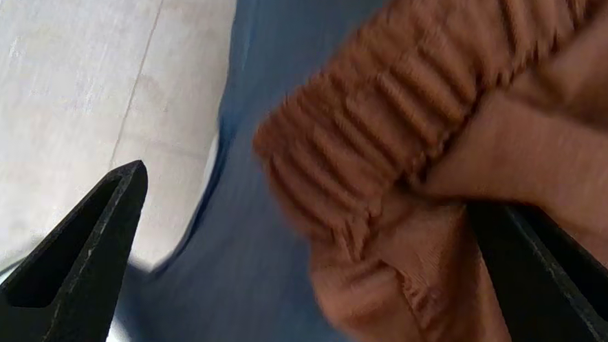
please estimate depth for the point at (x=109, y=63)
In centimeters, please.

Approximately 60.1 cm.

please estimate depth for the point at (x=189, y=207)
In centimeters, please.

Approximately 65.9 cm.

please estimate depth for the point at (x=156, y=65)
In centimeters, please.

Approximately 62.5 cm.

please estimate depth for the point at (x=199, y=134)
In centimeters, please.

Approximately 65.8 cm.

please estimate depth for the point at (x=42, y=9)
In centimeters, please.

Approximately 56.3 cm.

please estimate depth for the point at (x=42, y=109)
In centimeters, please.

Approximately 57.5 cm.

